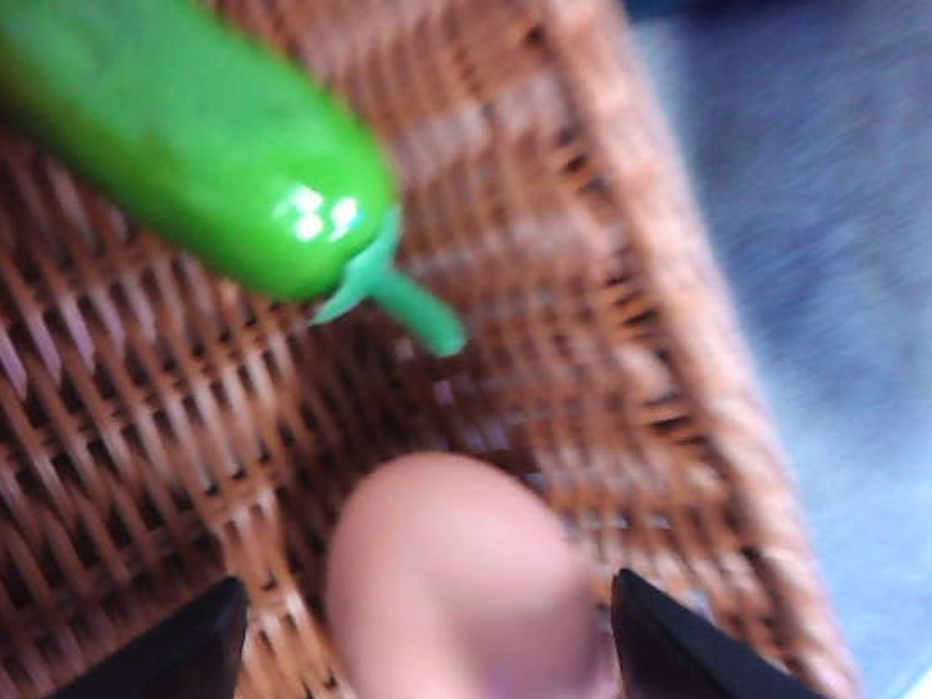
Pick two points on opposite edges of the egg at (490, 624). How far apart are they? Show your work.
Actual size ≈ 4.1 cm
Opposite edges: (345, 673), (589, 591)
Apparent size = sqrt((589 - 345)^2 + (673 - 591)^2) = 257 px
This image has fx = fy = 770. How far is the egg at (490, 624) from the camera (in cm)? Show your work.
Distance = focal length * actual size / apparent size = 770 * 4.1 / 257 = 12.3 cm
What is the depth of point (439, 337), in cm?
11.7
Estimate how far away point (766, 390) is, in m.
0.21
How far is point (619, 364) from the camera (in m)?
0.12
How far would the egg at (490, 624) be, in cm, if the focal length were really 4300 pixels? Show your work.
Distance = focal length * actual size / apparent size = 4300 * 4.1 / 257 = 68.6 cm
